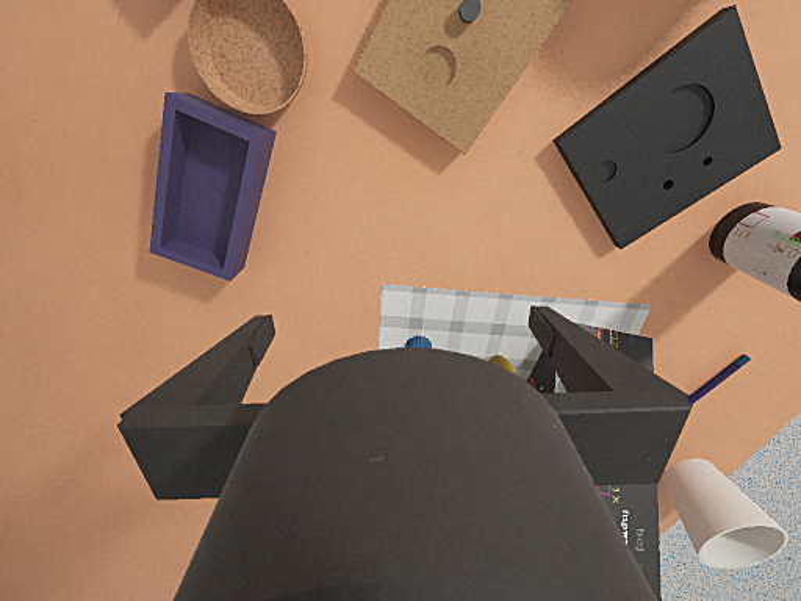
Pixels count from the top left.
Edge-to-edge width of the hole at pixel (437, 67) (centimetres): 2.2
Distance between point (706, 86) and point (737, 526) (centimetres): 37.6
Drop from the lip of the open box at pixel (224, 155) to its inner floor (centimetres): 2.1
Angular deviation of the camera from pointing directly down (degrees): 29
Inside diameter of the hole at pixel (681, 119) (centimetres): 4.0
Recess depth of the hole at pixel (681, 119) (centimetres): 0.3
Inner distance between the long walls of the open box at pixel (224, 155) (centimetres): 4.6
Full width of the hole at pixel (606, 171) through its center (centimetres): 1.4
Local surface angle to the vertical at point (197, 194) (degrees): 90
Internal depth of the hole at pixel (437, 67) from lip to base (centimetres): 0.3
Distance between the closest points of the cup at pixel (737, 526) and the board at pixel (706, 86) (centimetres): 28.7
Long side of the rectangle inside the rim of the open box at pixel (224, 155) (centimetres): 9.7
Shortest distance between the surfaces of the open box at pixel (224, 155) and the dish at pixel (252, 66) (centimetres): 0.6
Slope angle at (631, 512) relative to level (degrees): 45
